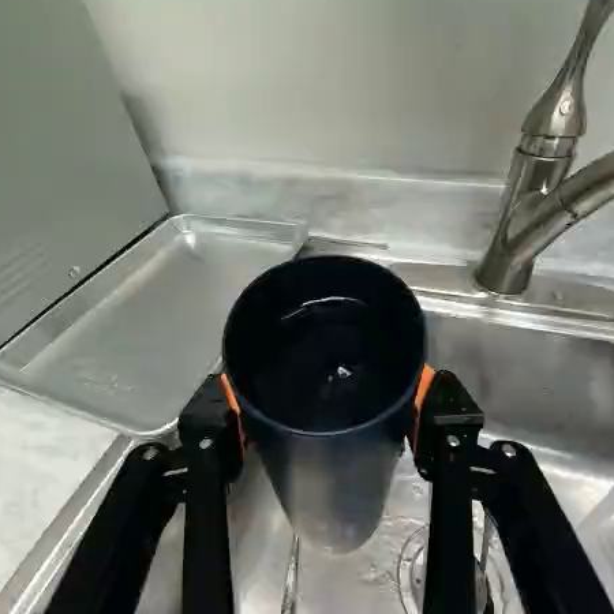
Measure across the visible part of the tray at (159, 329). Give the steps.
Actual size ≈ 32.8 cm
Endpoints: (64, 407), (291, 224)
Size in the image = sqrt((291 - 64)^2 + (407 - 224)^2) = 292 px
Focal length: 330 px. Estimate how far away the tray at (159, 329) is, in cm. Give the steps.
Distance = focal length * actual size / size in the image = 330 * 32.8 / 292 = 37.1 cm
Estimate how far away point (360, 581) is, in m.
0.360
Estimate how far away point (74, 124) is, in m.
0.354
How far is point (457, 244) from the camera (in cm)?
44.0
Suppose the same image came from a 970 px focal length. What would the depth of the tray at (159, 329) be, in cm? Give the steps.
Distance = focal length * actual size / size in the image = 970 * 32.8 / 292 = 109.0 cm
